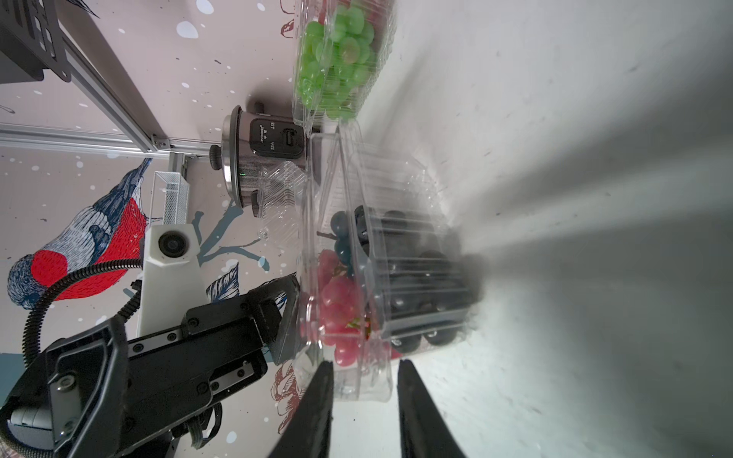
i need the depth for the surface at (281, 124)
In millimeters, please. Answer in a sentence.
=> Looking through the camera, the surface at (281, 124) is about 521 mm away.
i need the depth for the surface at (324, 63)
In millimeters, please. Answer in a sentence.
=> Looking through the camera, the surface at (324, 63) is about 220 mm away.
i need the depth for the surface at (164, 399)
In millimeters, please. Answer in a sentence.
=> Looking through the camera, the surface at (164, 399) is about 167 mm away.
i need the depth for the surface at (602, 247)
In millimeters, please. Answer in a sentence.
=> Looking through the camera, the surface at (602, 247) is about 76 mm away.
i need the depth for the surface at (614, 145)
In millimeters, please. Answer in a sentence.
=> Looking through the camera, the surface at (614, 145) is about 73 mm away.
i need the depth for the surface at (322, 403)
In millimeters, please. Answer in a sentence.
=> Looking through the camera, the surface at (322, 403) is about 73 mm away.
